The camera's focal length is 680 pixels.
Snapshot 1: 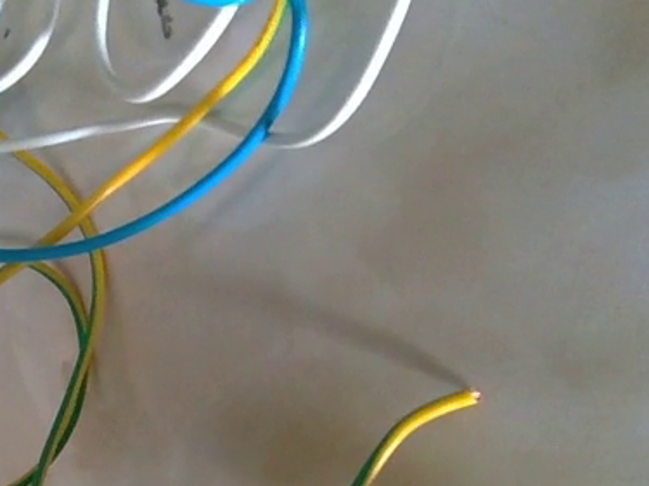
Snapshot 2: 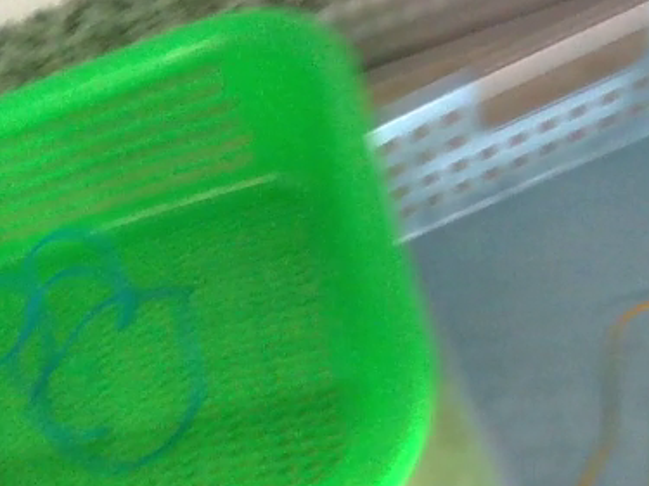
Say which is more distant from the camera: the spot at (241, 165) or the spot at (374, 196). the spot at (241, 165)
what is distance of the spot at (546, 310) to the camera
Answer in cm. 32.8 centimetres
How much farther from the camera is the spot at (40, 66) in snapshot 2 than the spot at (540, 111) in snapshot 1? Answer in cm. 34.3 centimetres
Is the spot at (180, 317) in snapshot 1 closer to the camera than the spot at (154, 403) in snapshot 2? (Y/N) Y
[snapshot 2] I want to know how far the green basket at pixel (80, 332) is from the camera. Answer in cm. 38.2 centimetres
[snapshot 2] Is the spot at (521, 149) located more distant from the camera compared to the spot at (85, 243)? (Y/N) N
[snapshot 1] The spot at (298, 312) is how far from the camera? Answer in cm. 9.5 centimetres
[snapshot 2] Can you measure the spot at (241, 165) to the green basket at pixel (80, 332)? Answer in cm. 13.6 centimetres
